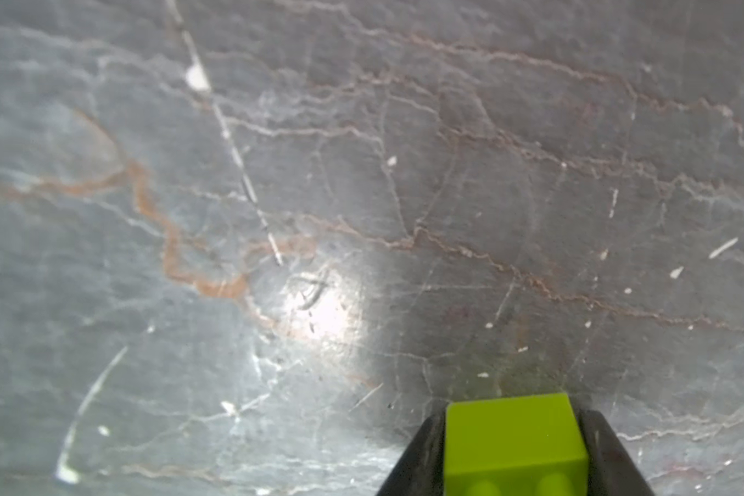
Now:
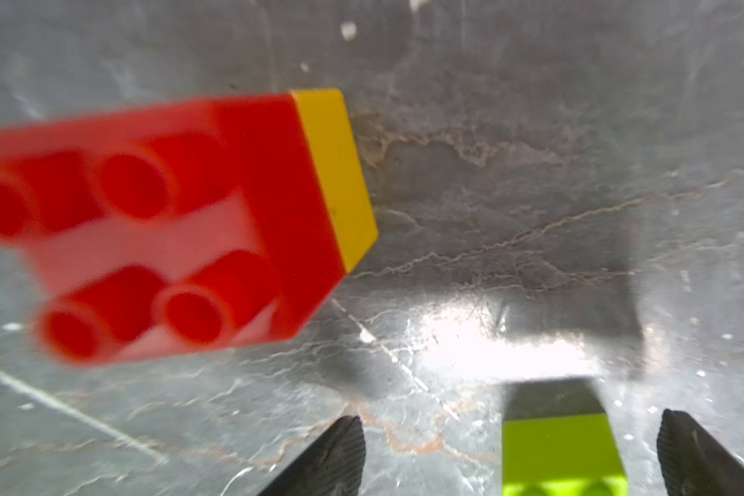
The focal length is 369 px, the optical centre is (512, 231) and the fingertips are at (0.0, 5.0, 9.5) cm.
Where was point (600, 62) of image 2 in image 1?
out of view
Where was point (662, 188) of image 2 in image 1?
[630, 79]
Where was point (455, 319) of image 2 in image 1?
[335, 116]
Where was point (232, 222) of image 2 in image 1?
out of view
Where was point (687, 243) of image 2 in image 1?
[630, 158]
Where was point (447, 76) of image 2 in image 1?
out of view
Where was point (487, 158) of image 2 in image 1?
out of view
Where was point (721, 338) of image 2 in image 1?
[621, 291]
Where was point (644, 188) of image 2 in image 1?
[614, 68]
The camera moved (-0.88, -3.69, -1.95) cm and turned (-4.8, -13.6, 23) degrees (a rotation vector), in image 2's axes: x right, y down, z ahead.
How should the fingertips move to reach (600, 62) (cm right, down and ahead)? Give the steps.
In image 1: out of view, so can't triangulate
Depth by eye ~ 7.8 cm
Right of the camera ~ 1.9 cm
Down from the camera ~ -3.3 cm
From the fingertips = (right, down, depth) - fingertips = (1.9, -3.3, 7.8) - (0.0, 5.0, 9.5) = (1.9, -8.3, -1.7) cm
Between the fingers? no
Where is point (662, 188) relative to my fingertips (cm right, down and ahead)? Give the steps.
In image 1: (630, 79)
Lens distortion: small
Without the rotation = (630, 79) rotated by (4.8, 13.6, -23) degrees = (653, -32)
Shift in y = -32 - 188 = -220 px
Pixels from centre = -32 - 231 = -263 px
Depth = (focal length * move down - pixels from centre * move ahead) / shift = (369 * (-3.69) - (-263) * (-1.95)) / (-220) = (-1361.61 - 512.85) / (-220) = -1874.46 / (-220) = 8.5 cm
Right of the camera = (x - centre x) * depth / focal length = (662 - 512) * 8.5 / 369 = 3.5 cm
Down from the camera = (y - centre y) * depth / focal length = (188 - 231) * 8.5 / 369 = -1.0 cm
From the fingertips = (right, down, depth) - fingertips = (3.5, -1.0, 8.5) - (0.0, 5.0, 9.5) = (3.5, -6.0, -1.0) cm
Between the fingers? no
